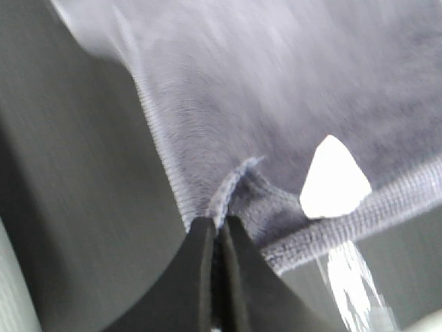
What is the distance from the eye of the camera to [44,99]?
0.331 metres

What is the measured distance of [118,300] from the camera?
0.354m

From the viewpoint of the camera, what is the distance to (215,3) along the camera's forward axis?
1.089 ft

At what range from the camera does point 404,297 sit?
38.0cm

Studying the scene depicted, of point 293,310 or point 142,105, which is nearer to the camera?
point 293,310

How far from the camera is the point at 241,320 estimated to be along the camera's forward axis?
70 millimetres

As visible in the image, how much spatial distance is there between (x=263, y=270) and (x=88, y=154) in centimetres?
28.7

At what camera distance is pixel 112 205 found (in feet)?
1.139

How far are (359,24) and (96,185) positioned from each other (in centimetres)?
27.4

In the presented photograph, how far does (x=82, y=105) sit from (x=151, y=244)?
0.468 ft

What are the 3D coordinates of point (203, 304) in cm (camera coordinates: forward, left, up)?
(7.5, 0.3, -2.7)

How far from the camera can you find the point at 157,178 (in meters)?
0.352

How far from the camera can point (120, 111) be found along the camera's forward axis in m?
0.343

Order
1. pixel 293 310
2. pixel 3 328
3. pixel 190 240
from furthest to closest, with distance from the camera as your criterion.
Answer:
pixel 3 328, pixel 190 240, pixel 293 310

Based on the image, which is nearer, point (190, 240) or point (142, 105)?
point (190, 240)

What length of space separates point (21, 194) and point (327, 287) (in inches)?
11.97

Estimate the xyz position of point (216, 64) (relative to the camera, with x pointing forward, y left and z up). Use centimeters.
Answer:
(32.5, 0.4, 8.9)
